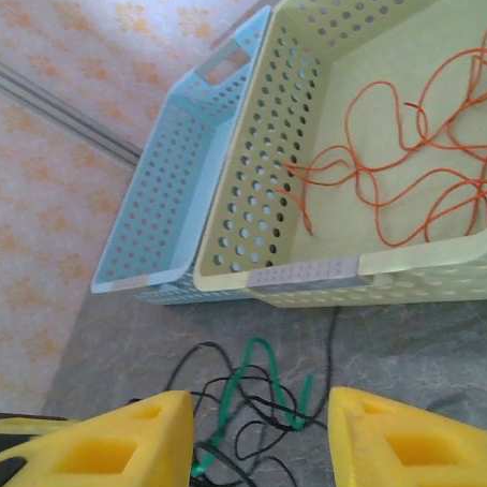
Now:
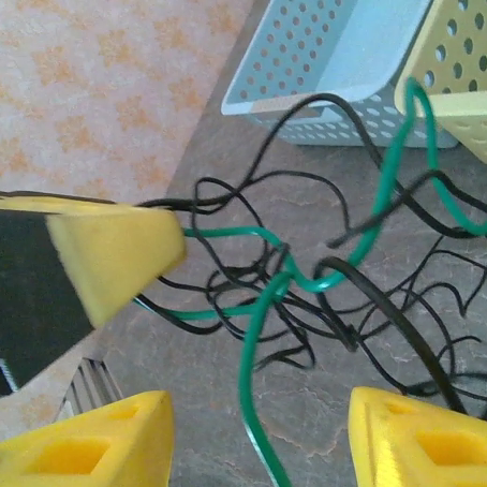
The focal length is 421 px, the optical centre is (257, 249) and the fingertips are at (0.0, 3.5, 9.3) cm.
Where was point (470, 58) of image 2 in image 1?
[247, 240]
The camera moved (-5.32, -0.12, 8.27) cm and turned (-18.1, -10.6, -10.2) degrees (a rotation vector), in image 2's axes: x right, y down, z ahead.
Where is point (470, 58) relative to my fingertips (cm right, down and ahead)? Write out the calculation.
In image 1: (247, 240)
Lens distortion: small
With the camera's turn undone = (247, 240) rotated by (18.1, 10.6, 10.2) degrees = (342, 106)
Shift in x = 342 − 470 = -128 px
Pixels from centre = 342 − 257 = 85 px
Depth = (focal length × move right − pixels from centre × move ahead) ÷ shift = (421 × (-5.32) − 85 × 8.27) ÷ (-128) = (-2239.72 − 702.95) ÷ (-128) = -2942.67 ÷ (-128) = 23.0 cm
Right of the camera ≈ 11.8 cm
Down from the camera ≈ -10.6 cm
From the fingertips = (right, down, depth) − fingertips = (11.8, -10.6, 23.0) − (0.0, 3.5, 9.3) = (11.8, -14.1, 13.7) cm
Is that point where the fingertips would close? no
